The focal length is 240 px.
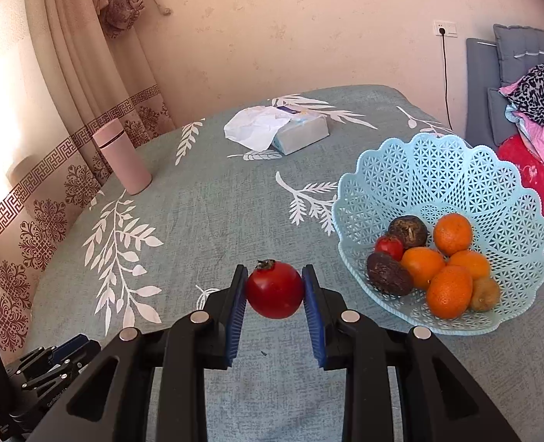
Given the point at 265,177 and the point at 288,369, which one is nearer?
the point at 288,369

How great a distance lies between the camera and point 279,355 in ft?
0.564

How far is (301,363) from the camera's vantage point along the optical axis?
0.162 meters

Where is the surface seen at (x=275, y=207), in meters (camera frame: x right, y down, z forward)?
(0.005, -0.017, 0.297)

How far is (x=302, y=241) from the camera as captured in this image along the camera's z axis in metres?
0.251

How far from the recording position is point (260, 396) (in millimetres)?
147

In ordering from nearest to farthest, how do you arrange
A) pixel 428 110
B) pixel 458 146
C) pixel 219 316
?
pixel 219 316 < pixel 458 146 < pixel 428 110

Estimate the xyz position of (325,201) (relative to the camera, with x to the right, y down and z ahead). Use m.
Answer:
(0.063, -0.023, 0.280)

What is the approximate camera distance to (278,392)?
0.147 metres

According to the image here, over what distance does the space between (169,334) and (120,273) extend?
0.292m

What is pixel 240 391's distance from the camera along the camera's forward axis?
0.153 metres

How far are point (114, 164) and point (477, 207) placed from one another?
1.937 feet

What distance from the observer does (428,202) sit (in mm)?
227

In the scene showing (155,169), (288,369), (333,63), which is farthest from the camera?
(333,63)

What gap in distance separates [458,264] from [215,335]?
0.182 meters

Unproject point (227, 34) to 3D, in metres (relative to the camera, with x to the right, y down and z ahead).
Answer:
(-0.201, -0.831, 0.814)

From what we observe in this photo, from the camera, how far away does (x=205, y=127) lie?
1.728 feet

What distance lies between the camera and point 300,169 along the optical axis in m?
0.336

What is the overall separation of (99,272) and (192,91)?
3.269ft

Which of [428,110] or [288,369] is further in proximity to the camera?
[428,110]

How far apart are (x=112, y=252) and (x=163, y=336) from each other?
0.339m

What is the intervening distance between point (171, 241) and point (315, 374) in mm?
247
